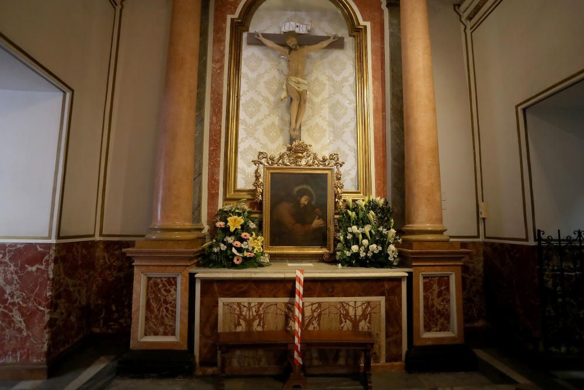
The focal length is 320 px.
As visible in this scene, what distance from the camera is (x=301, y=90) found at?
4602mm

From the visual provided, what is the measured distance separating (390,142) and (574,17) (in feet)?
7.40

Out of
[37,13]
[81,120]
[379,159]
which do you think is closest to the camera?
[37,13]

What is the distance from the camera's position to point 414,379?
3219 millimetres

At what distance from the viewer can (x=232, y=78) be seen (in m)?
4.75

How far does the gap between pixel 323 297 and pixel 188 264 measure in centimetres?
153

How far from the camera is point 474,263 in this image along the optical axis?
451cm

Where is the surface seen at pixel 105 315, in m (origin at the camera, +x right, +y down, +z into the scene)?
(-2.46, 1.59, 4.20)

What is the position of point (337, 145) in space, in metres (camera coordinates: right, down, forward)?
(0.70, -0.74, 4.80)

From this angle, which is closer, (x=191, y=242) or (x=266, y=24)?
(x=191, y=242)

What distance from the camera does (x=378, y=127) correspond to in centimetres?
474

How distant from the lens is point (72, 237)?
3691mm

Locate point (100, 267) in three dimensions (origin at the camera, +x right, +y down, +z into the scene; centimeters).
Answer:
(-254, 96, 420)

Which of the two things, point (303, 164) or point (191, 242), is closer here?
point (191, 242)

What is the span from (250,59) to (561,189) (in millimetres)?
4521

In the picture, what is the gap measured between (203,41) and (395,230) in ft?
12.8

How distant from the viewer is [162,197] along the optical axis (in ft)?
12.5

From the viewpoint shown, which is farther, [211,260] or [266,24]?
[266,24]

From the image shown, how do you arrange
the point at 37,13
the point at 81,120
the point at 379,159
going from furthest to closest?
1. the point at 379,159
2. the point at 81,120
3. the point at 37,13

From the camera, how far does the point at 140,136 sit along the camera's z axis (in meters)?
4.50

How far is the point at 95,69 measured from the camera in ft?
13.6

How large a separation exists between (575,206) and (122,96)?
240 inches

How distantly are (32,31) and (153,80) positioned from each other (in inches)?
62.8
